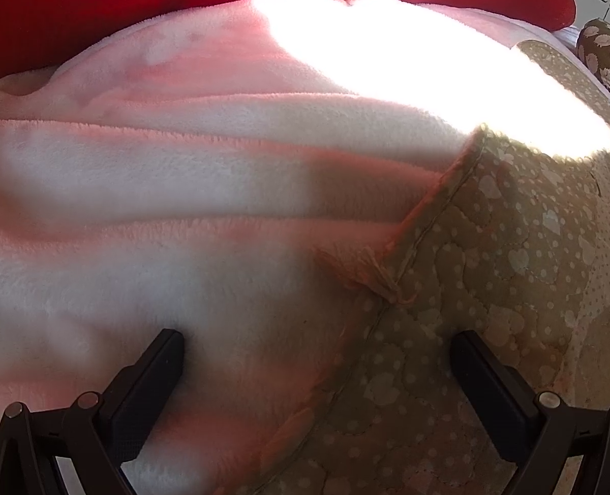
**Question:** Looking at this photo, what's the depth of the spot at pixel (218, 378)? Reply in plain English.
**Answer:** Approximately 8.5 cm.

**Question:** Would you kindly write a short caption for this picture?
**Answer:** A gripper reaches over soft, rumpled bedding in a patch of bright sunlight.

**Question:** Is the quilted dotted bedspread at pixel (500, 282) out past 7 cm from the camera?
**Answer:** Yes

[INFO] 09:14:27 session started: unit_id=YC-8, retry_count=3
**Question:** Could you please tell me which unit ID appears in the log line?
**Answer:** The unit ID in the log line is YC-8.

**Question:** nearer the camera? the pink fleece blanket at pixel (119, 205) or the spot at pixel (363, 340)
Reply in plain English.
**Answer:** the spot at pixel (363, 340)

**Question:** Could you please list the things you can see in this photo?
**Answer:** There is a soft pink and white blanket, a brownish patterned quilted cover, something red at the top, and two dark gripper fingers.

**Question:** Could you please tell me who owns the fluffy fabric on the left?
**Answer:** Sorry, the photo can't tell me that.

